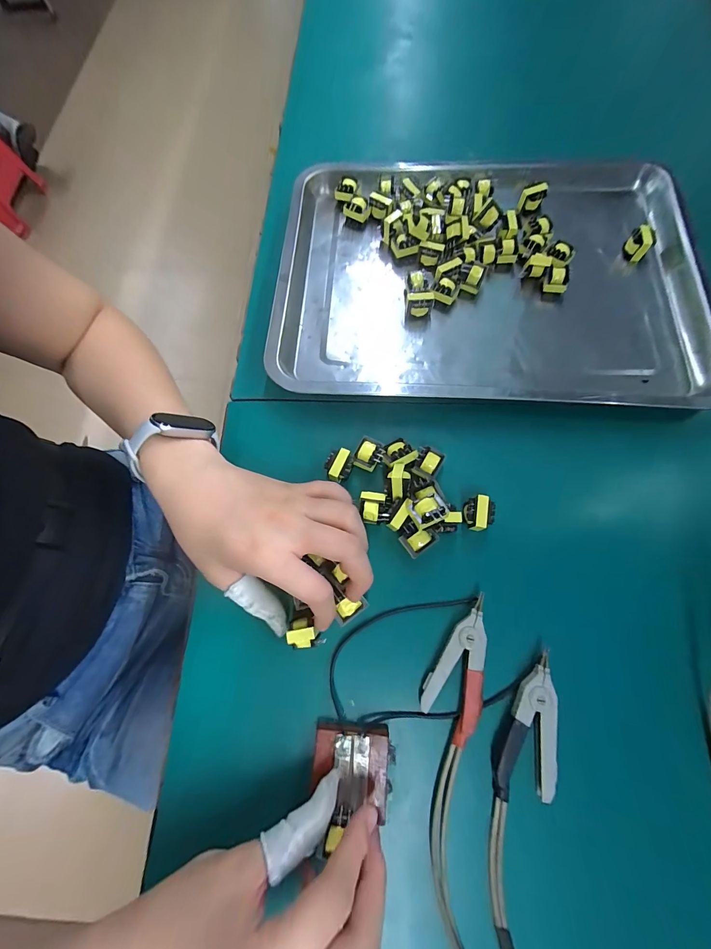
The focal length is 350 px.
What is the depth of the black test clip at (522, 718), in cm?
23.1
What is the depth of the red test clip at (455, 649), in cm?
24.7
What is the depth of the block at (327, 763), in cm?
23.1
